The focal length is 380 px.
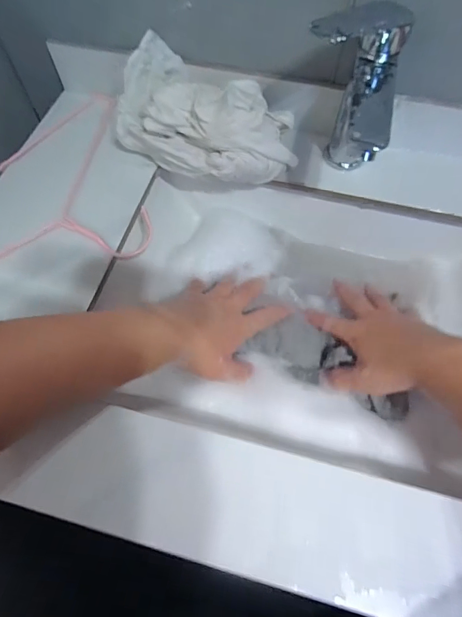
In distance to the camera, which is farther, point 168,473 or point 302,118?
point 302,118

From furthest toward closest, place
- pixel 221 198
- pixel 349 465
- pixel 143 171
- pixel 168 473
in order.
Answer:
pixel 221 198, pixel 143 171, pixel 349 465, pixel 168 473

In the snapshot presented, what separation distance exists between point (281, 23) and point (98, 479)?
0.526 m

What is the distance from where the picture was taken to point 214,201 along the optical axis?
0.523 meters

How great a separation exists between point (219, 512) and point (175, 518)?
3.4 centimetres

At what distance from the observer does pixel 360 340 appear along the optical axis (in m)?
0.402

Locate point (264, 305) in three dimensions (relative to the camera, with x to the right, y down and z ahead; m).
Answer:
(0.041, -0.003, 0.455)

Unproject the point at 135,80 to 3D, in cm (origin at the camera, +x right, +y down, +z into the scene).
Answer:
(-11.0, -26.4, 43.7)

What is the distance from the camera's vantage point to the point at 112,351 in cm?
29.7

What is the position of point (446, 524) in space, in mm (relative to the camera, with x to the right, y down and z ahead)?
(167, 168, 293)

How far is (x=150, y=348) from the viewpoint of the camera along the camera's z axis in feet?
1.054

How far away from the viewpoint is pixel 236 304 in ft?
1.453

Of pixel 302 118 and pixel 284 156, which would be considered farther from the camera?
pixel 302 118

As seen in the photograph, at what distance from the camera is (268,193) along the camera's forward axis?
0.538 m

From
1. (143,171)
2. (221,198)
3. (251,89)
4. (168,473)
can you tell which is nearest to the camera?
(168,473)

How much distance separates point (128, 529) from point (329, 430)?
213 mm

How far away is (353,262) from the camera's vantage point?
51.7cm

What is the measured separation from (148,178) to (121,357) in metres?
0.253

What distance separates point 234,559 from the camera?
11.12 inches

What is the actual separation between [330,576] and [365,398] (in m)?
0.191

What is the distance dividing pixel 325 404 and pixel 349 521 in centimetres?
13.1

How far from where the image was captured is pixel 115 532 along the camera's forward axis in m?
0.281

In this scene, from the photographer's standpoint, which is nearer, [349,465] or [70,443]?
[70,443]
